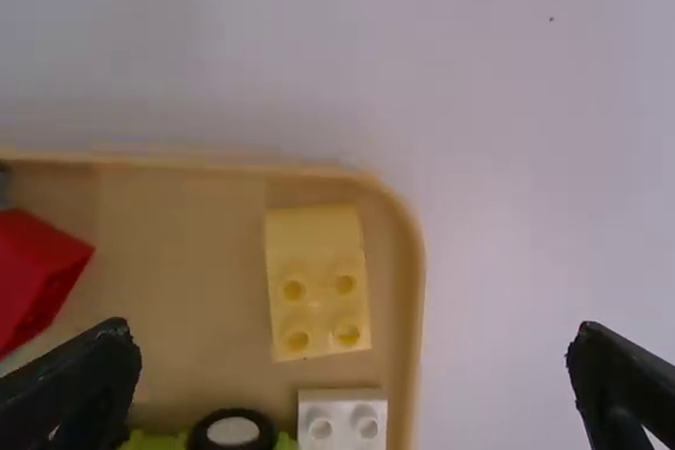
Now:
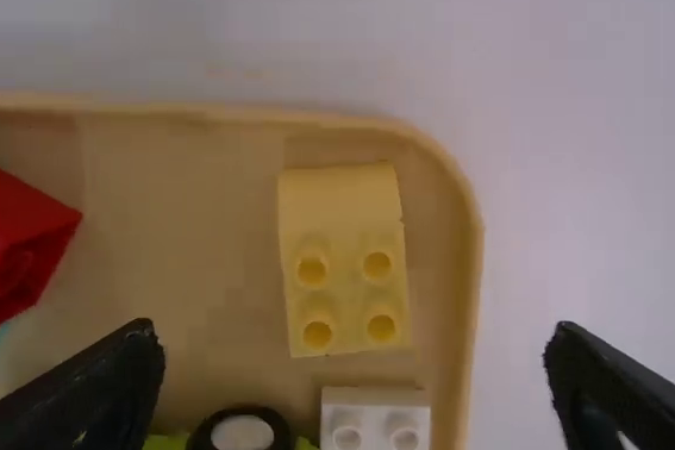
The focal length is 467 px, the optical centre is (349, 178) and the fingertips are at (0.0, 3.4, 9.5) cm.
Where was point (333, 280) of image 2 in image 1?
[310, 298]
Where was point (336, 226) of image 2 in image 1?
[312, 255]
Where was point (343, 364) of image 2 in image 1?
[315, 371]
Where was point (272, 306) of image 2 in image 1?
[256, 324]
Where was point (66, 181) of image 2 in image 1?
[81, 221]
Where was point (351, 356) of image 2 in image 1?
[323, 360]
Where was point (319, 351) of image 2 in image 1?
[298, 355]
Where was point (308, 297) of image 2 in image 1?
[291, 311]
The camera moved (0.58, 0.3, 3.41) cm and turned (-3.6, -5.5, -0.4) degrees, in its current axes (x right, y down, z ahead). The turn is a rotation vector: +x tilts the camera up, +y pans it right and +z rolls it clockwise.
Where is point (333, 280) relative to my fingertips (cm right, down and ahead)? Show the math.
Same point in image 1: (310, 298)
Lens distortion: small
With the camera's turn undone = (310, 298) rotated by (3.6, 5.5, 0.4) degrees = (354, 267)
Shift in x = 354 - 333 = 21 px
Pixels from centre = 354 - 349 = 5 px
Depth = (focal length · move right - pixels from centre · move ahead) / shift = (467 · 0.58 - 5 · 3.41) / 21 = (270.86 - 17.05) / 21 = 253.81 / 21 = 12.1 cm
Right of the camera = (x - centre x) · depth / focal length = (333 - 349) · 12.1 / 467 = -0.4 cm
Down from the camera = (y - centre y) · depth / focal length = (280 - 178) · 12.1 / 467 = 2.6 cm
From the fingertips = (right, down, depth) - fingertips = (-0.4, 2.6, 12.1) - (0.0, 3.4, 9.5) = (-0.4, -0.8, 2.6) cm
Between the fingers? no
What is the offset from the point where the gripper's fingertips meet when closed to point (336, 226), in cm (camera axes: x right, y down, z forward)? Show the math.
Same point in image 1: (312, 255)
Lens distortion: small
With the camera's turn undone = (312, 255) rotated by (3.6, 5.5, 0.4) degrees = (357, 225)
Shift in x = 357 - 336 = 21 px
Pixels from centre = 357 - 349 = 8 px
Depth = (focal length · move right - pixels from centre · move ahead) / shift = (467 · 0.58 - 8 · 3.41) / 21 = (270.86 - 27.28) / 21 = 243.58 / 21 = 11.6 cm
Right of the camera = (x - centre x) · depth / focal length = (336 - 349) · 11.6 / 467 = -0.3 cm
Down from the camera = (y - centre y) · depth / focal length = (226 - 178) · 11.6 / 467 = 1.2 cm
From the fingertips = (right, down, depth) - fingertips = (-0.3, 1.2, 11.6) - (0.0, 3.4, 9.5) = (-0.3, -2.2, 2.1) cm
Between the fingers? no
